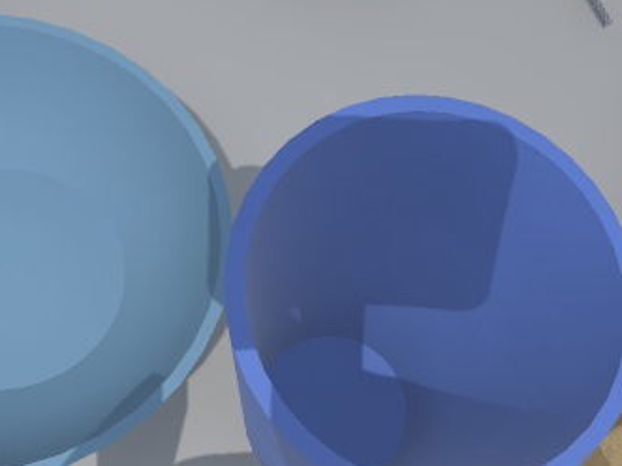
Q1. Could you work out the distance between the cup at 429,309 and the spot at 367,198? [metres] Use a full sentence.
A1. The Euclidean distance from the cup at 429,309 to the spot at 367,198 measures 0.047 m.

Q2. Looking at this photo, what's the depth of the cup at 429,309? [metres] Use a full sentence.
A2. Seen from the camera, the cup at 429,309 lies at a depth of 0.206 m.

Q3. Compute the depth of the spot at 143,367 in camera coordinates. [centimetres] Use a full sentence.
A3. The spot at 143,367 sits 21.8 cm from the camera.

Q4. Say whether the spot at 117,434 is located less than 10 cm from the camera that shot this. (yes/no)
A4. no

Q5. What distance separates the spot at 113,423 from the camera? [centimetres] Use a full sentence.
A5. In this image, the depth of the spot at 113,423 is roughly 19.8 cm.

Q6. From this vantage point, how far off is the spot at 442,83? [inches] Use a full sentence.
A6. The spot at 442,83 is at a depth of 11.1 in.

